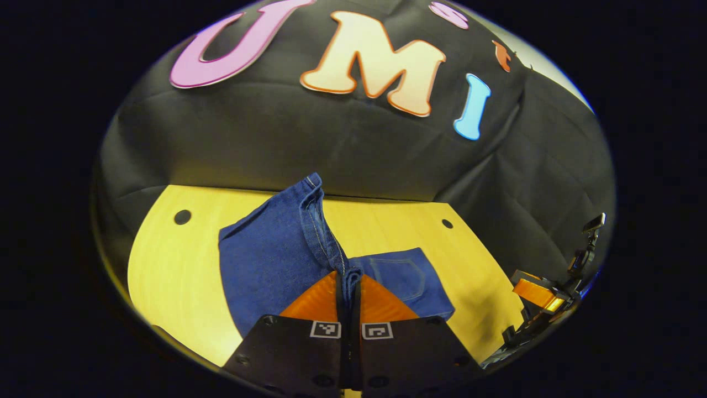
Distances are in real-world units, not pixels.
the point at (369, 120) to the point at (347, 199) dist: 289 millimeters.
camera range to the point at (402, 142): 446 millimeters.
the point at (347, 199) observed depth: 567 millimeters.
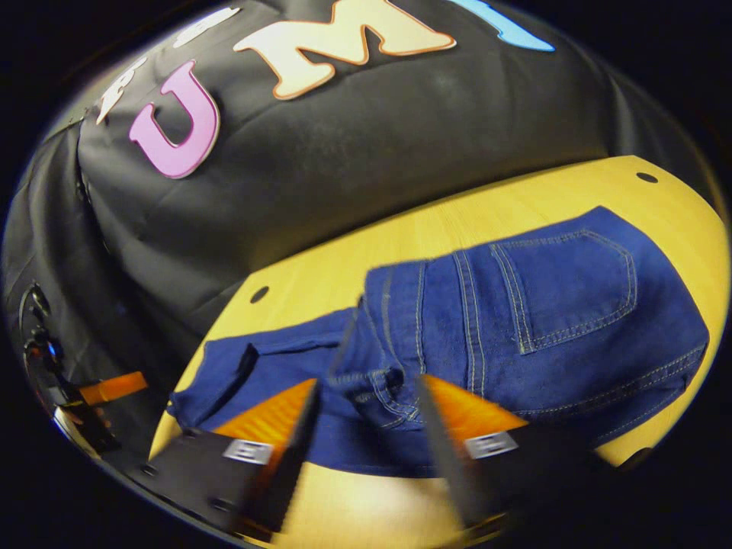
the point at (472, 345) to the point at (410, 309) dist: 65 millimeters.
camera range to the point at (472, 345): 153 millimeters.
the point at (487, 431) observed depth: 66 millimeters.
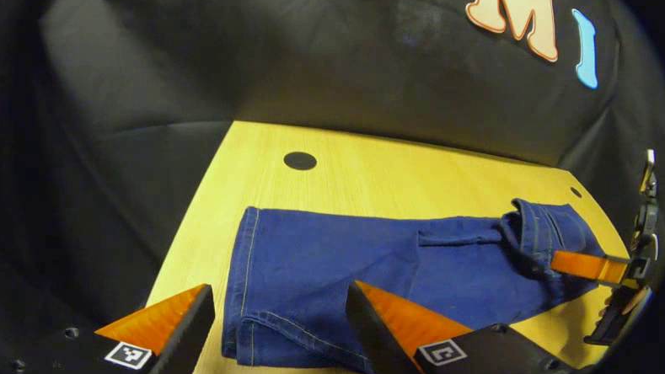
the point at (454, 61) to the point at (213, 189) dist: 507 millimeters.
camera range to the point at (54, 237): 339 millimeters.
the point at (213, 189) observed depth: 351 millimeters.
